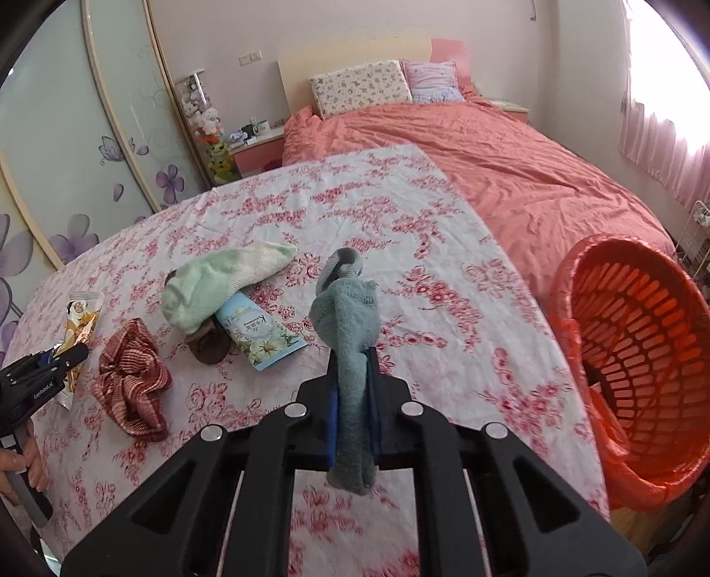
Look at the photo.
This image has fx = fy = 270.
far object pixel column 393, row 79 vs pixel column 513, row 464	pixel column 393, row 79
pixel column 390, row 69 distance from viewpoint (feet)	5
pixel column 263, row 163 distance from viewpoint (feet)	6
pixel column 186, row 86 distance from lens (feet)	4
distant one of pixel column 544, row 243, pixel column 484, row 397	pixel column 544, row 243
